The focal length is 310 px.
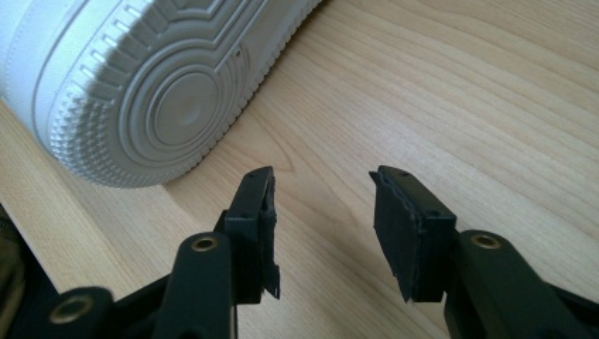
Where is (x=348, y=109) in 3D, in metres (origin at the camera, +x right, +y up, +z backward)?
(0.025, 0.031, -0.158)

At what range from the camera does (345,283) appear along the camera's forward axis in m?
0.13

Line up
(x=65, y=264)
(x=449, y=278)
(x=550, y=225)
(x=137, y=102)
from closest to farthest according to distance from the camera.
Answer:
1. (x=449, y=278)
2. (x=137, y=102)
3. (x=550, y=225)
4. (x=65, y=264)

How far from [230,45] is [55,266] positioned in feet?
0.46

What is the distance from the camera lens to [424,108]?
0.15m

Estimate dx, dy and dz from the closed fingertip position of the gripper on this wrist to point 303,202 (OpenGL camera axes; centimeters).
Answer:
(-0.7, -0.9, -3.2)

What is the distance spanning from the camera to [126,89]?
0.10 metres

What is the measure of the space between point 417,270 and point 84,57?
10.6cm

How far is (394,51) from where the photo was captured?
16.5 cm

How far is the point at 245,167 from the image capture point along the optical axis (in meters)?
0.15

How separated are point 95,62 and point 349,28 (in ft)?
0.44

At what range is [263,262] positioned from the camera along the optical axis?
2.85 inches

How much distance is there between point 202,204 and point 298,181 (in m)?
0.05

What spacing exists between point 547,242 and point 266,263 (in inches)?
4.69

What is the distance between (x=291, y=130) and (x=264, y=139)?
0.01m

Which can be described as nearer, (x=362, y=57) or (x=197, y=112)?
(x=197, y=112)

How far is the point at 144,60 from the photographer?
0.311 feet

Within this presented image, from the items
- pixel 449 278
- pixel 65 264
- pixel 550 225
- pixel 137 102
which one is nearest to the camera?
pixel 449 278

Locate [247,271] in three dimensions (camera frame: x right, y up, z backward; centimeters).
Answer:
(-1.2, -2.4, -7.0)

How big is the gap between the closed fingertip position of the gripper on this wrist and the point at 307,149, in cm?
4.5

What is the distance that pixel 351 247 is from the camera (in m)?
0.14

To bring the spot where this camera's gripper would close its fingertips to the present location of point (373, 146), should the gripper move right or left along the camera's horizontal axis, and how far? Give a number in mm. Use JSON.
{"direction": "right", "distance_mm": 27}

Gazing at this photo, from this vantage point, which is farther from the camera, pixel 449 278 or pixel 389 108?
pixel 389 108

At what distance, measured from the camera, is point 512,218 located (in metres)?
0.13

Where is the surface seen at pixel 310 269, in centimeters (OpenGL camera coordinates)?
(0.5, -4.4, -13.4)

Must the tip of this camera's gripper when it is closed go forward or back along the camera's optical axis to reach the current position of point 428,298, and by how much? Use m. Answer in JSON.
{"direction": "back", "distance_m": 0.039}

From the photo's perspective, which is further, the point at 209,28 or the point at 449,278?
the point at 209,28
